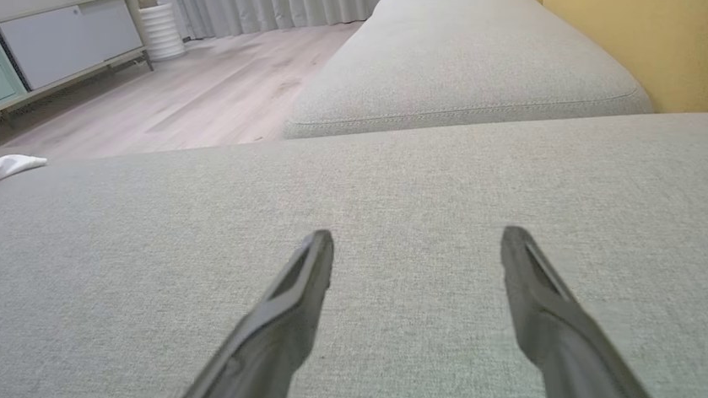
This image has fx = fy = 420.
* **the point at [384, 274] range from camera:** 0.228 m
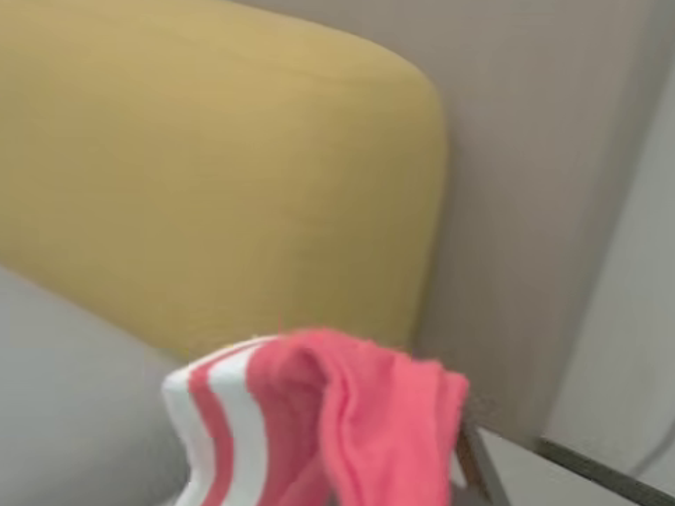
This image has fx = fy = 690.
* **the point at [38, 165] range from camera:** 0.877 m
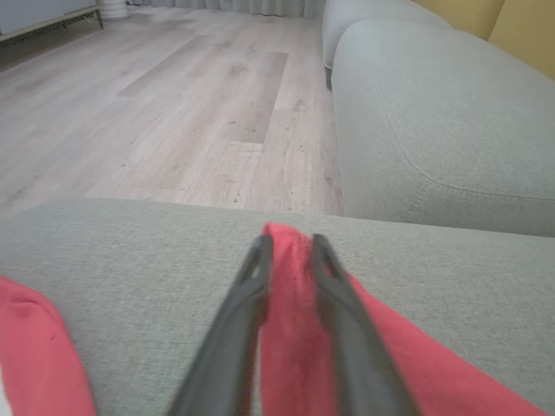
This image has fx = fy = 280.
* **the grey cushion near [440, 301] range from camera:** 0.187 m
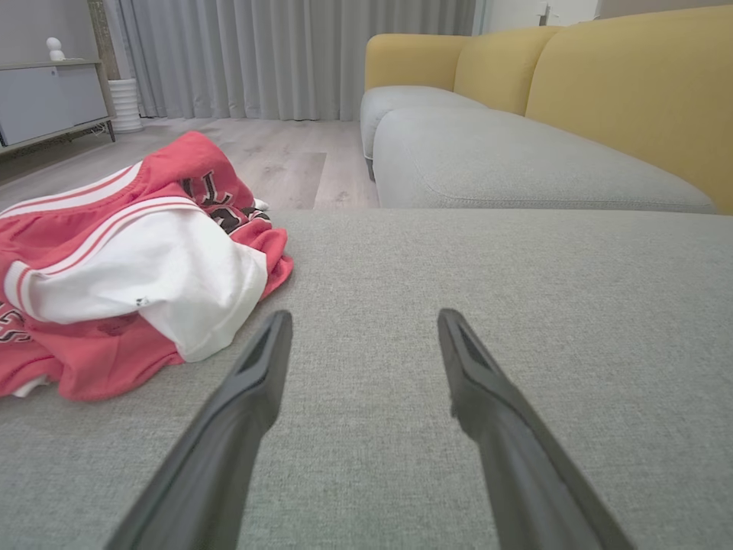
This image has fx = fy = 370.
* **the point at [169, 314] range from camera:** 0.187 m
